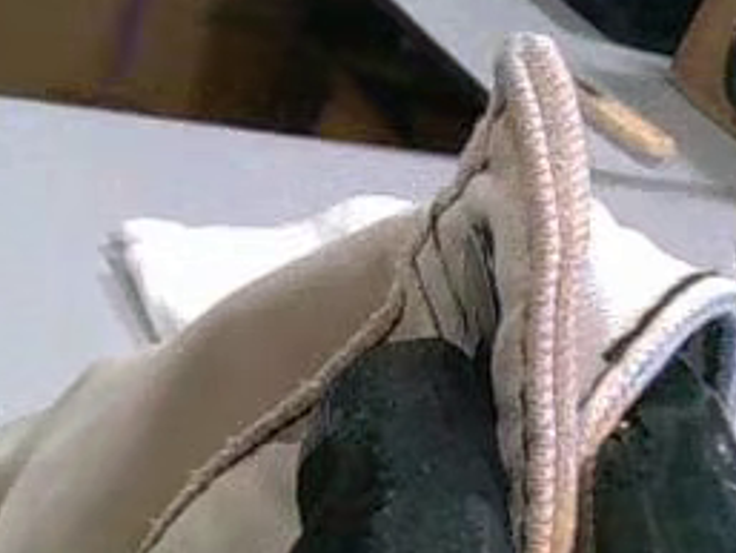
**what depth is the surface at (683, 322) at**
Around 79 millimetres

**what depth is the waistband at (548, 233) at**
Around 78 millimetres

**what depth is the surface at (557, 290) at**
Around 75 millimetres

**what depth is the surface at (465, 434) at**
Around 72 millimetres

